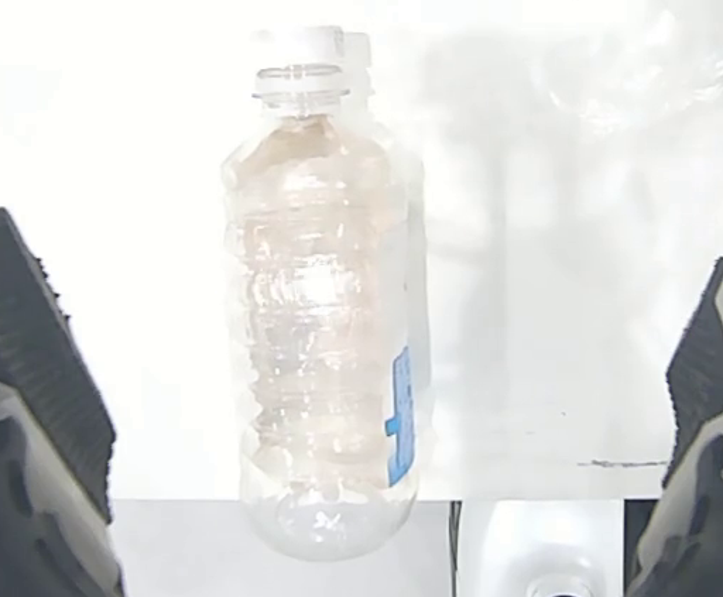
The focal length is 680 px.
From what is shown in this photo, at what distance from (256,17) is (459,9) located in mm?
74

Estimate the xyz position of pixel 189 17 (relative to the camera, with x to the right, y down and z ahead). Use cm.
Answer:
(-6.3, -10.3, 23.9)

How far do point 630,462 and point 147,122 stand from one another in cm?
24.2

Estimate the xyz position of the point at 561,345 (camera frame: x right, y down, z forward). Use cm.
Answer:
(8.1, 1.9, 27.3)

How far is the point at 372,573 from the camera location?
1088 millimetres

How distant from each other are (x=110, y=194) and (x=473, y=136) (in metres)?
0.143

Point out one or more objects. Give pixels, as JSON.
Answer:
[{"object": "clear ribbed bottle", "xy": [321, 384]}]

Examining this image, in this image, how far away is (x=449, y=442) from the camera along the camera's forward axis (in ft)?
0.959

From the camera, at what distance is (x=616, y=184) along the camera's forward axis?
9.80 inches

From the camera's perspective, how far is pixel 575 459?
29.1cm

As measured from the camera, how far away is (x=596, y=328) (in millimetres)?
269

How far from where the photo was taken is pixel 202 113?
0.822 ft

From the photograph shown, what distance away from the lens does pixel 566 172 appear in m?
0.249

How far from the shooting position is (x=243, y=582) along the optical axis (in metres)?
1.113

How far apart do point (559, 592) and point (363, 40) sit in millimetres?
586
